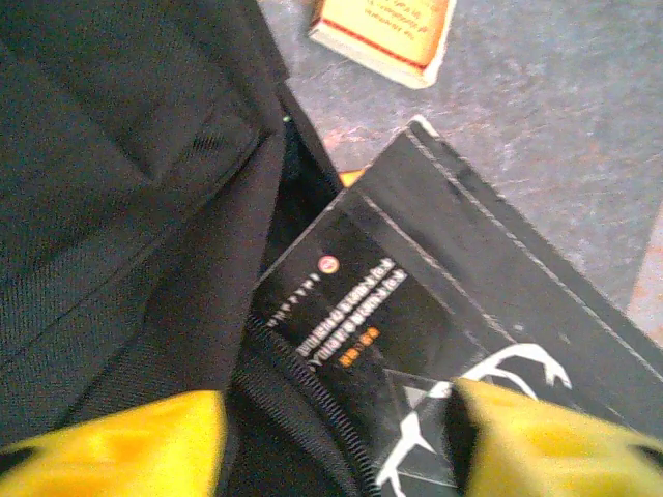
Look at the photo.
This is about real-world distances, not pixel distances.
(1) Please compute the straight-line distance between the spot at pixel 563,376 and the spot at pixel 545,273.
Solution: Approximately 1.4 inches.
(2) If you stretched a string from the spot at pixel 223,339 straight to the spot at pixel 624,77, how long would it be?
Solution: About 23.1 inches, straight-line.
(3) How far off is the spot at pixel 581,149 from whoever took this picture?
Solution: Looks like 18.9 inches.
(4) depth from camera for the spot at pixel 563,376
Solution: Roughly 5.6 inches.
(5) What distance is the spot at pixel 223,339 from the camera at?
Solution: I'd say 4.5 inches.
(6) How far from the camera would you say the spot at pixel 624,77 is?
Solution: The camera is 19.2 inches from the spot at pixel 624,77.
(7) Please verify whether the lens is less than 3 inches from the spot at pixel 545,273.
Solution: nope
(8) For my depth test, please say which of the spot at pixel 451,290 and the spot at pixel 632,35 is the farther object.
Solution: The spot at pixel 632,35 is further.
